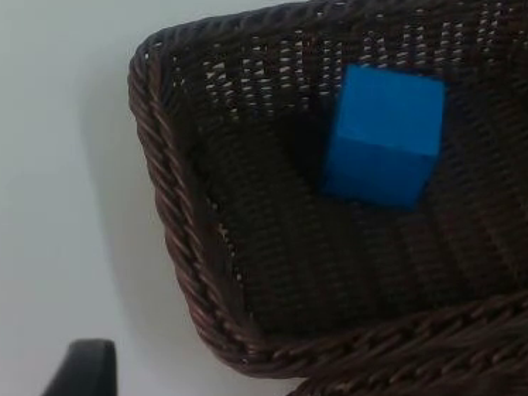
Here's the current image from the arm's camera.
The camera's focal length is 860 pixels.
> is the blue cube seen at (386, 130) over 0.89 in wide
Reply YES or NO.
YES
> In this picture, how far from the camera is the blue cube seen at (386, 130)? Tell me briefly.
It's about 16.7 in away.
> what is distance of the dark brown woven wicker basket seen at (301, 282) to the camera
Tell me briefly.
Depth: 17.3 in.
